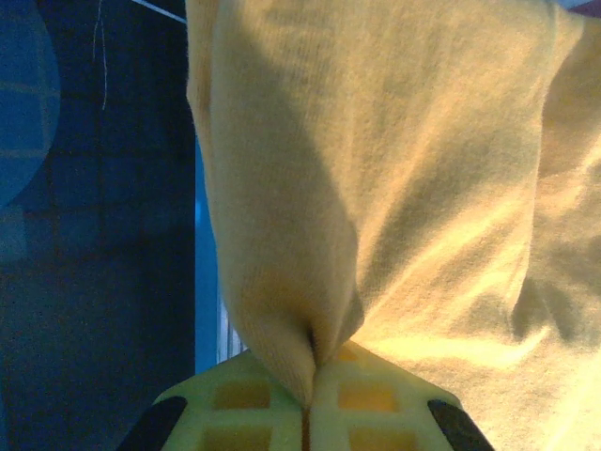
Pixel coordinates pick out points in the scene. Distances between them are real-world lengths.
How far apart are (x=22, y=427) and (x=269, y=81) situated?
0.29 meters

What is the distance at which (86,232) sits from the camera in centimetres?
25.9

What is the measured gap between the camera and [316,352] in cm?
8.2

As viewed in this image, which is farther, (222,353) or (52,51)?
(222,353)

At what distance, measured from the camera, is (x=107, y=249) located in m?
0.28

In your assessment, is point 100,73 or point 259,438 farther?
point 100,73

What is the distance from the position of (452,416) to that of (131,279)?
0.29 metres

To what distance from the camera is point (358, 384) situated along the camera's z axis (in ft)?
0.23

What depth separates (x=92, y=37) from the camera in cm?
23.8

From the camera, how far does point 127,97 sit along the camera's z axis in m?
0.27

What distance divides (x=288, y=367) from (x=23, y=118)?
23.1 cm

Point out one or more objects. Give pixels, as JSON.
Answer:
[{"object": "yellow tee", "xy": [394, 169]}]

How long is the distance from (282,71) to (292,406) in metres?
0.06

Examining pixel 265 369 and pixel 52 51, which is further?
pixel 52 51

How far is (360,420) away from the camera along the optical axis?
0.190 feet

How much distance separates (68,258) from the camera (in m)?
0.25

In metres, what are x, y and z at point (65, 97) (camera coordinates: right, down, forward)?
(-0.149, -0.081, 0.230)

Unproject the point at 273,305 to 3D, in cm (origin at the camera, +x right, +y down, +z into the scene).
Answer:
(-0.5, 1.6, 7.4)
